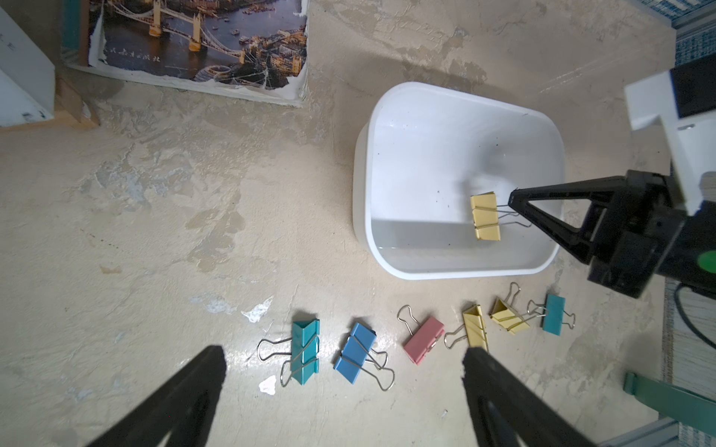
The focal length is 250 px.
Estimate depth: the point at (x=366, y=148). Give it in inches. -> 8.1 inches
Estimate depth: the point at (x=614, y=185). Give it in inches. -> 7.6 inches
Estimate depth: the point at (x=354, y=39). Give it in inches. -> 10.1 inches
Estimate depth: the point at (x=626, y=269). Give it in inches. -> 7.5 inches
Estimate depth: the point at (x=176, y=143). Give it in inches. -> 8.5 inches
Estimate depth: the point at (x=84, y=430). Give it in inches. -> 7.6 inches
